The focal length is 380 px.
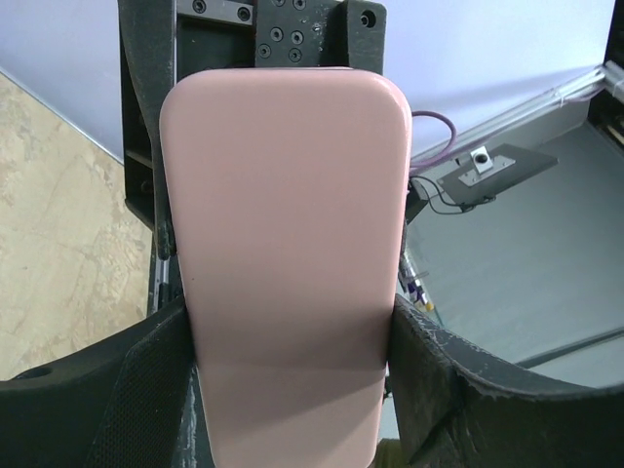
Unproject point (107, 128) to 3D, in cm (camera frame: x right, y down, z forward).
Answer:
(-37.7, -19.7, 67.8)

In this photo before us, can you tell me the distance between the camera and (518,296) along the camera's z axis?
3.502m

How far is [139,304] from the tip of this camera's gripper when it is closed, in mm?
519

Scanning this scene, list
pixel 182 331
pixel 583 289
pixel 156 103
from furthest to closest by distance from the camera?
pixel 583 289 → pixel 156 103 → pixel 182 331

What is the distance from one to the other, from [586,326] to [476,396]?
4.079 meters

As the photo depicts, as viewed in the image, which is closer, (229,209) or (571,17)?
(229,209)

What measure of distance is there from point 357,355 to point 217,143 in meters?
0.081

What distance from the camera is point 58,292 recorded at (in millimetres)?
468

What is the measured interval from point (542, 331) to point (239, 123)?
13.102 feet

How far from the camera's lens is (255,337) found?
0.125m

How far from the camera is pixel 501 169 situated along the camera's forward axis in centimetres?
96.3

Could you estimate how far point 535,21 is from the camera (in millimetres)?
745

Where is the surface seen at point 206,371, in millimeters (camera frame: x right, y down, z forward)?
(-37, 45, 127)

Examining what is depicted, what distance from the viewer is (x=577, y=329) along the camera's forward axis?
3326mm

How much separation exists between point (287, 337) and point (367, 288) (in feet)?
0.103

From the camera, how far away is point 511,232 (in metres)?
3.598

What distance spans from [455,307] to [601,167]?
184.5 cm

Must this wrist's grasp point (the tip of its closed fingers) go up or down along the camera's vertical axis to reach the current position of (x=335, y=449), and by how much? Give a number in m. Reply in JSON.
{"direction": "down", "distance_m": 0.056}

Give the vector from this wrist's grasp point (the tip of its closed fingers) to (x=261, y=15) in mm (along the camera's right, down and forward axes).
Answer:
(-17, -126, 23)

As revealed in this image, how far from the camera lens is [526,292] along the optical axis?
11.441 feet

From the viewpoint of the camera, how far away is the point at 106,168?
0.651m

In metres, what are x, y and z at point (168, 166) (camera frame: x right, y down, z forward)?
(-0.042, -0.020, 0.108)

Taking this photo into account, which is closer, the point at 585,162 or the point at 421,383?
the point at 421,383

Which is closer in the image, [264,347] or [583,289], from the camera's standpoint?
[264,347]

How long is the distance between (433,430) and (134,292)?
595 mm

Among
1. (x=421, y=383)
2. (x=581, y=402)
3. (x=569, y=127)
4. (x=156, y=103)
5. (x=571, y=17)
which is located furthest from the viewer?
(x=569, y=127)

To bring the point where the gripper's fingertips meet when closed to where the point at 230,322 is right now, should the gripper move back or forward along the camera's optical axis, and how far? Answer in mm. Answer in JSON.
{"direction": "back", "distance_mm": 25}
